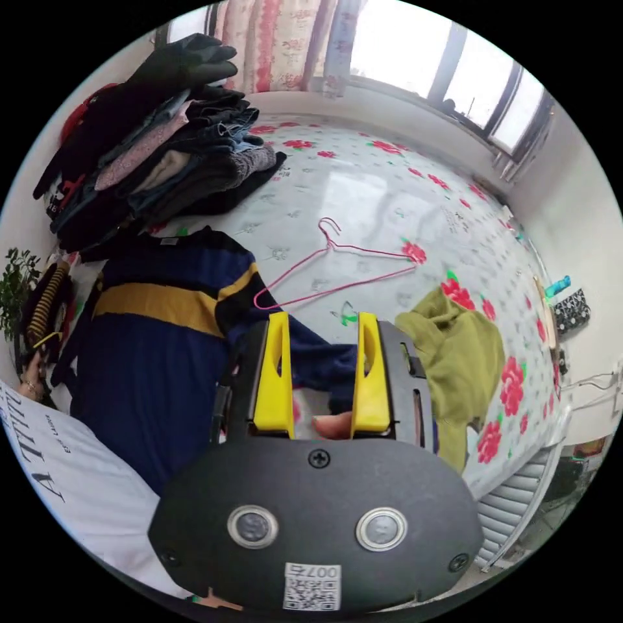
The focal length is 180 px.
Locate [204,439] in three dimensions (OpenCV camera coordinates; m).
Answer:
(-0.180, 0.199, 0.229)

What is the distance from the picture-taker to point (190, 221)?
390mm

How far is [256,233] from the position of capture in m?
0.390

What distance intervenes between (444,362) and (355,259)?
0.278 metres

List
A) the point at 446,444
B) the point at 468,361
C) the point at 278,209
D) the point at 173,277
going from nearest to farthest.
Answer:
the point at 446,444, the point at 468,361, the point at 173,277, the point at 278,209

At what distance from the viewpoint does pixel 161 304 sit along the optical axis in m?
0.303

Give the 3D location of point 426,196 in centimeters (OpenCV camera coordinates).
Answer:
(45.5, -48.6, 55.3)

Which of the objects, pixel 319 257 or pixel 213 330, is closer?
pixel 213 330

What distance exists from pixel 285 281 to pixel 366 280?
17.3 centimetres

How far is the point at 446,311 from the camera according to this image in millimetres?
345

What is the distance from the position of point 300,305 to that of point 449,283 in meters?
0.408

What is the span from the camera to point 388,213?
46.9cm

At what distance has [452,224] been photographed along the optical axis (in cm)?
51.7

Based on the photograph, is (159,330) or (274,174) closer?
(159,330)

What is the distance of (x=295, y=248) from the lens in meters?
0.386

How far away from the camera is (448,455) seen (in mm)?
183

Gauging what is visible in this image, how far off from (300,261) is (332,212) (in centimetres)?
19.1

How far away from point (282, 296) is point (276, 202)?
11.41 inches

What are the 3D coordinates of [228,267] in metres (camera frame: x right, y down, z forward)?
(-0.176, -0.106, 0.346)

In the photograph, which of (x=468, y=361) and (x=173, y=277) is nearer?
(x=468, y=361)

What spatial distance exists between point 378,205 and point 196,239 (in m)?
0.520

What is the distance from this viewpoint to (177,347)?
10.87 inches

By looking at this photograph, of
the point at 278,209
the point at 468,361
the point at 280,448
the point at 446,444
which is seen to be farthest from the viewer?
the point at 278,209
